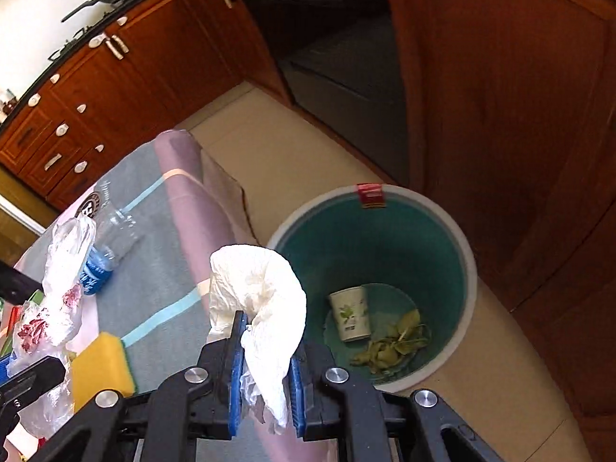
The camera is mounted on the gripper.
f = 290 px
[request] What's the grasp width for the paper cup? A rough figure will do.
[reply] 0.06 meters
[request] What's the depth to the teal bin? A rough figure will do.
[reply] 0.37 meters
